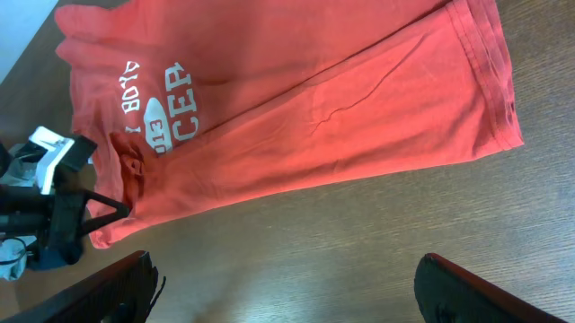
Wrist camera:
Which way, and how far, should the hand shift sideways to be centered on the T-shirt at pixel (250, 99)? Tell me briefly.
Something like 4.6 centimeters to the left.

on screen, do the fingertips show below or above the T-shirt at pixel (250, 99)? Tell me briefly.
The fingertips appear below the T-shirt at pixel (250, 99) in the image.

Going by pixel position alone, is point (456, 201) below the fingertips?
No.

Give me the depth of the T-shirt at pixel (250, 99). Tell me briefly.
It's about 37.3 centimeters away.

